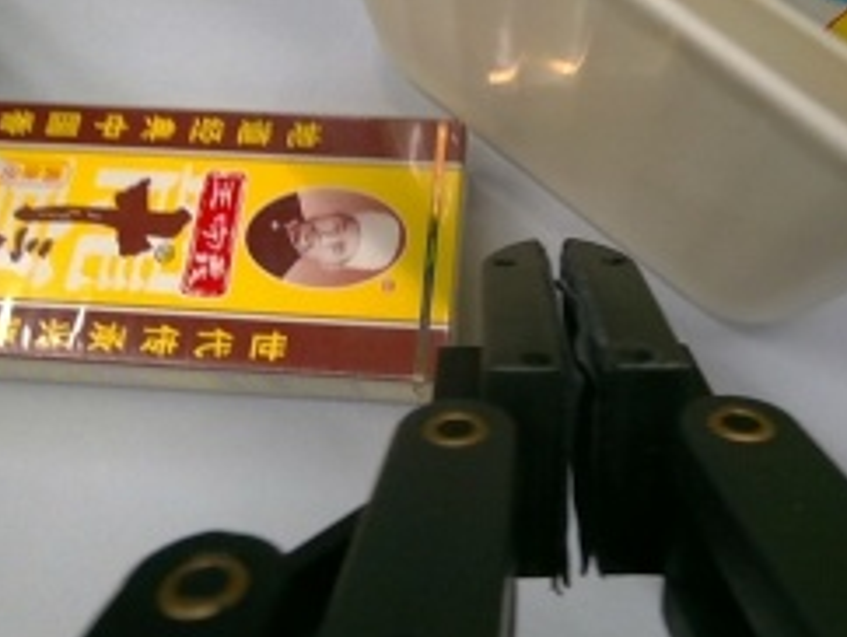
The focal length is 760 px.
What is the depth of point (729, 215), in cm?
12.4
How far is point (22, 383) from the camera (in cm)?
17.3
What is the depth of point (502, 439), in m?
0.07
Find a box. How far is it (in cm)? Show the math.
Position in the image: (131, 246)
Edges: (152, 382), (163, 109)
Size in pixels = √((163 − 152)² + (382 − 109)²) = 273 px
Physical size ≈ 6.1 cm
Distance = focal length × physical size / size in pixels = 760 × 6.1 / 273 = 17.0 cm
